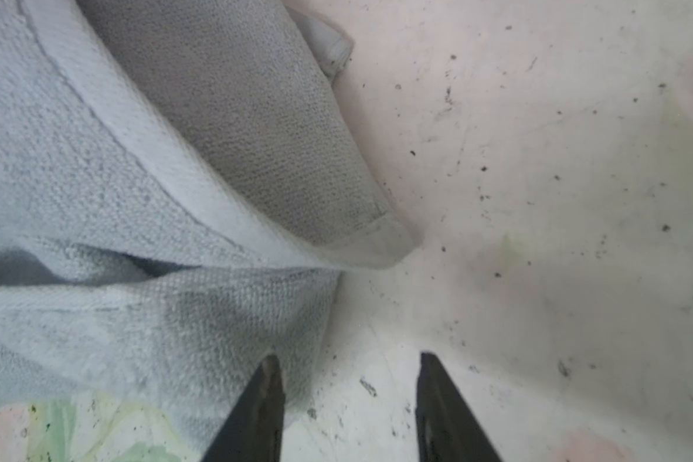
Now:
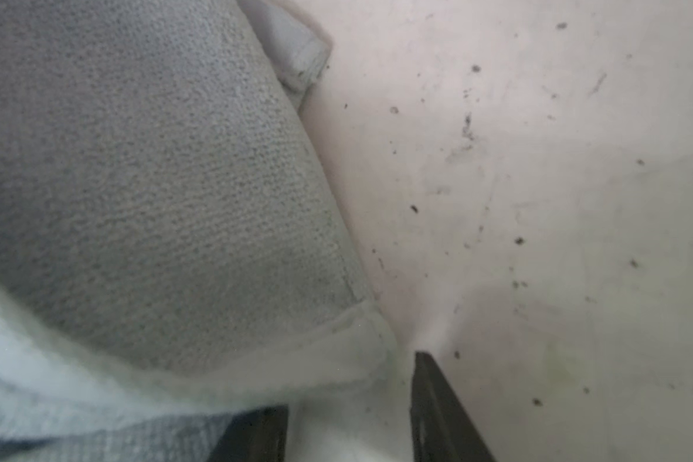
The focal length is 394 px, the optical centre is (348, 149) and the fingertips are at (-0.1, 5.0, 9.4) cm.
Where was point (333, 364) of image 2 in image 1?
[371, 254]
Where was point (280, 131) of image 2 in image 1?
[325, 94]
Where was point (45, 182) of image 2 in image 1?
[186, 117]
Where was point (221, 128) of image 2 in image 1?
[286, 91]
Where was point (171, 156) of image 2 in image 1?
[257, 108]
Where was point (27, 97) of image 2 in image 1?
[166, 68]
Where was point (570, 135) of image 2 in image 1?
[515, 98]
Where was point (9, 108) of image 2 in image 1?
[157, 74]
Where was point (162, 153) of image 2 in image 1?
[251, 106]
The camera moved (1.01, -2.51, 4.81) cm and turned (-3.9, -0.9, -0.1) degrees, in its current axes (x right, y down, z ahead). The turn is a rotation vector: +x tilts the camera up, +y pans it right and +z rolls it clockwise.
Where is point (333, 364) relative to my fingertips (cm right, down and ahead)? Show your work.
Match in image 1: (371, 254)
Lens distortion: small
Without the rotation = (371, 254) rotated by (3.9, 0.9, 0.1) degrees = (377, 226)
Parallax in y = 226 - 364 = -138 px
Pixels from centre = 226 - 149 = 77 px
Depth = (focal length * move down - pixels from centre * move ahead) / parallax = (394 * (-2.51) - 77 * 4.81) / (-138) = (-988.94 - 370.37) / (-138) = -1359.31 / (-138) = 9.9 cm
Right of the camera ≈ -0.4 cm
Down from the camera ≈ 5.0 cm
From the fingertips = (right, down, depth) - fingertips = (-0.4, 5.0, 9.9) - (-0.1, 5.0, 9.4) = (-0.3, 0.0, 0.5) cm
If I closed now, would that point be between the fingertips? yes
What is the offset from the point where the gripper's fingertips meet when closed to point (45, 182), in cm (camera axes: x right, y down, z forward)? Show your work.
Match in image 1: (186, 117)
Lens distortion: small
Without the rotation = (186, 117) rotated by (3.9, 0.9, 0.1) degrees = (192, 90)
Parallax in x = 192 - 45 = 147 px
Pixels from centre = 192 - 348 = -156 px
Depth = (focal length * move right - pixels from centre * move ahead) / parallax = (394 * 1.01 - (-156) * 4.81) / 147 = (397.94 - (-750.36)) / 147 = 1148.3 / 147 = 7.8 cm
Right of the camera = (x - centre x) * depth / focal length = (45 - 348) * 7.8 / 394 = -6.0 cm
Down from the camera = (y - centre y) * depth / focal length = (182 - 149) * 7.8 / 394 = 0.7 cm
From the fingertips = (right, down, depth) - fingertips = (-6.0, 0.7, 7.8) - (-0.1, 5.0, 9.4) = (-5.9, -4.3, -1.6) cm
If I closed now, would that point be between the fingertips? no
